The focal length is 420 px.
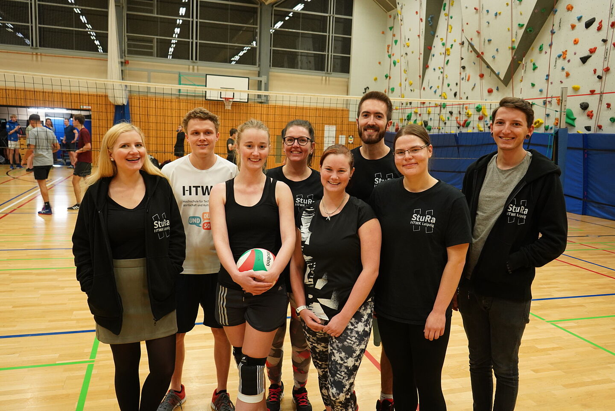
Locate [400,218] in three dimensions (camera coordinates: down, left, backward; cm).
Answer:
(6, -46, -206)

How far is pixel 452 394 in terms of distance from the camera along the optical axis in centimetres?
298

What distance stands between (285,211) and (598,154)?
28.7 feet

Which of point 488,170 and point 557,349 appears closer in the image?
point 488,170

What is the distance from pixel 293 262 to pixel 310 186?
528 mm

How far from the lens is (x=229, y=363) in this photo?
9.10 ft

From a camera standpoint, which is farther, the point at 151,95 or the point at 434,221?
the point at 151,95

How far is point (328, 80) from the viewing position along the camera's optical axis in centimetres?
1669

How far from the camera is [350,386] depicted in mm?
2115

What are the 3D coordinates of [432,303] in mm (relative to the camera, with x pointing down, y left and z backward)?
(470, -604, -2014)

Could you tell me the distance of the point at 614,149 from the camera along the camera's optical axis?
26.6 ft

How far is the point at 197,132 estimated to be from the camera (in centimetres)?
257

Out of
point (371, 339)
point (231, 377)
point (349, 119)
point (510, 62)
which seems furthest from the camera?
point (349, 119)

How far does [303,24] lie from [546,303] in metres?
14.4

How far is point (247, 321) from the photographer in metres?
2.20

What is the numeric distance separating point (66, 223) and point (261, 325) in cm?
679

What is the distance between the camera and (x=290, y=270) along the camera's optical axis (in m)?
2.31

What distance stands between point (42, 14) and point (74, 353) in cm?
1517

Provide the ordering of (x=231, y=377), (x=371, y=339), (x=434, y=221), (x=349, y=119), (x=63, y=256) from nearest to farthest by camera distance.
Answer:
(x=434, y=221) < (x=231, y=377) < (x=371, y=339) < (x=63, y=256) < (x=349, y=119)

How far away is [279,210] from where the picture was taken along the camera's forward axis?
7.47 feet

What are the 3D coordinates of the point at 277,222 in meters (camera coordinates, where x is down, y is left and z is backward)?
(0.09, 0.16, -2.28)

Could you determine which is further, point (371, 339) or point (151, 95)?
point (151, 95)

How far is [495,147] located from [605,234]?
3.15 m
